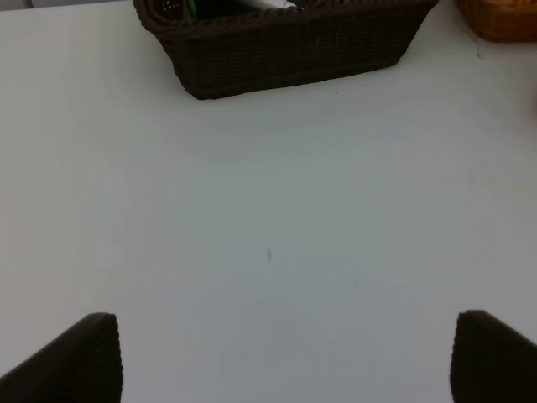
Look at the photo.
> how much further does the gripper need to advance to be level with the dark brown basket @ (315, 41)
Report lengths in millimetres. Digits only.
409
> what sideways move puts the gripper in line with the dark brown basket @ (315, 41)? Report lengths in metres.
right: 0.040
